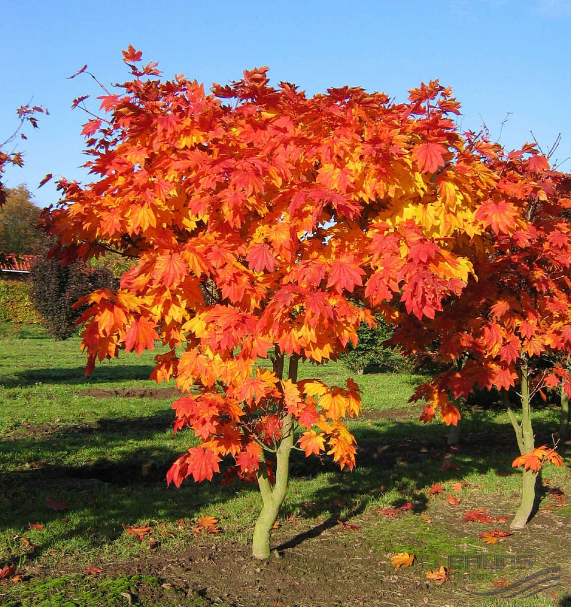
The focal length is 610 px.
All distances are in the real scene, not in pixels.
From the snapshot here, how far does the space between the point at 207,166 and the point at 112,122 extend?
1.04m

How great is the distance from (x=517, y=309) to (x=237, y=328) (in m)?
2.43

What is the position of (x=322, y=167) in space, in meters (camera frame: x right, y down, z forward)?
(0.22, -0.79, 3.51)

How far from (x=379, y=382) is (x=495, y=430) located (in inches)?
179

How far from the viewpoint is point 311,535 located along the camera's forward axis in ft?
17.0

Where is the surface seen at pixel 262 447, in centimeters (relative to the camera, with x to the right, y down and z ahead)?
(-16, 102, 429)

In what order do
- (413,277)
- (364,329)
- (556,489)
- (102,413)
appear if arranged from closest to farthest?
(413,277), (556,489), (102,413), (364,329)

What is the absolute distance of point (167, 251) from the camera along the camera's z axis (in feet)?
10.8

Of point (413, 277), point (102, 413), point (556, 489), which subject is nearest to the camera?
point (413, 277)

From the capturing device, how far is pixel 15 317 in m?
27.3

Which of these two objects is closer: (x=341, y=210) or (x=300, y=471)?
(x=341, y=210)

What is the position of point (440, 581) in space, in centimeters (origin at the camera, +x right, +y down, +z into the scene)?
(110, 197, 430)

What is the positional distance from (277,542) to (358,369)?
36.7ft

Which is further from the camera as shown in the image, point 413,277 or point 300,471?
point 300,471

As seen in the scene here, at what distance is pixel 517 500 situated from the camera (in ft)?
21.1

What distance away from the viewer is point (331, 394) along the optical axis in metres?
4.04

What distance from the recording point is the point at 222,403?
3.80 m

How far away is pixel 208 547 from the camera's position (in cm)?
480

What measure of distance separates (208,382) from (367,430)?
21.3 feet

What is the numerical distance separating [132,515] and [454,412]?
9.91 ft

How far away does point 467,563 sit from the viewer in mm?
4645

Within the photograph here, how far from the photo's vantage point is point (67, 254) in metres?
3.98
